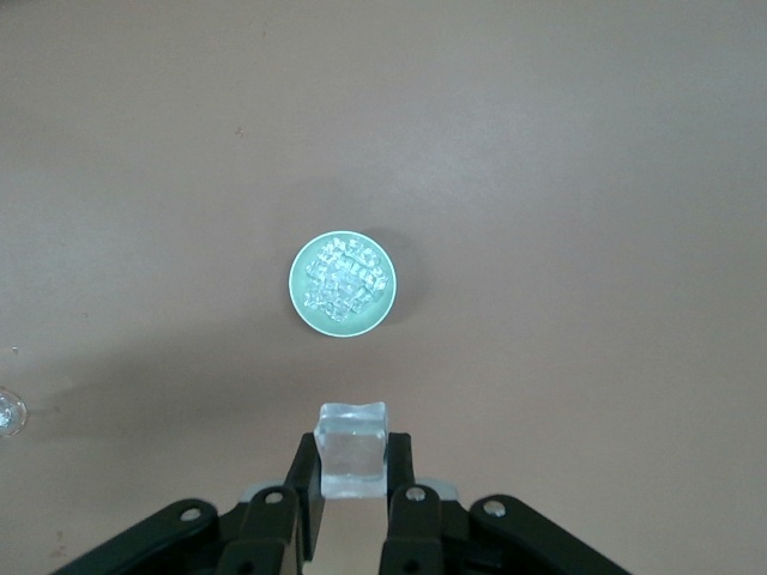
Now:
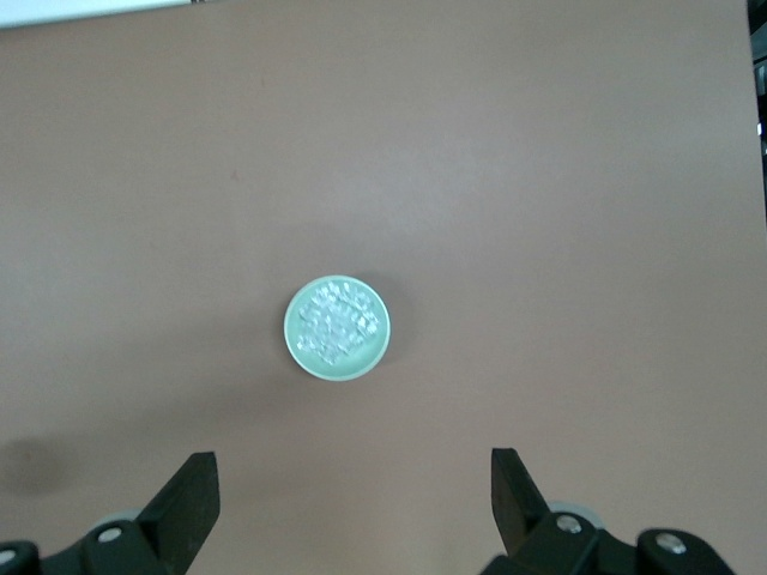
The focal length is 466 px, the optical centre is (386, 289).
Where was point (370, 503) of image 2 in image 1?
hidden
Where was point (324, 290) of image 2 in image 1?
[329, 246]
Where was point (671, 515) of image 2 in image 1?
[704, 485]
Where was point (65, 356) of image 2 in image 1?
[85, 314]
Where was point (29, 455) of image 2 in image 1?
[58, 408]
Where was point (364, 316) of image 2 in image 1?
[372, 273]
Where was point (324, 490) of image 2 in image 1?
hidden
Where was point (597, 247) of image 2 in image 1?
[623, 197]
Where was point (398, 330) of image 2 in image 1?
[405, 288]
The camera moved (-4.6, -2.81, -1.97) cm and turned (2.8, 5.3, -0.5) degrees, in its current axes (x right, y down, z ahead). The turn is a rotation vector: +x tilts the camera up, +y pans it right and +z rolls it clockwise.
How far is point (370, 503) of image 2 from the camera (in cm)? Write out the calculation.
In image 1: hidden, so can't triangulate
Depth by eye: about 67.2 cm
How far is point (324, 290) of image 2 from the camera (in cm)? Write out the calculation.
In image 1: (329, 246)
Lens distortion: small
Without the rotation = (329, 246) rotated by (-2.8, -5.3, 0.5) degrees = (285, 268)
Shift in x = 285 - 324 = -39 px
Pixels from centre = 285 - 386 = -101 px
Depth = (focal length * move right - pixels from centre * move ahead) / shift = (466 * (-4.6) - (-101) * (-1.97)) / (-39) = (-2143.6 - 198.97) / (-39) = -2342.57 / (-39) = 60.1 cm
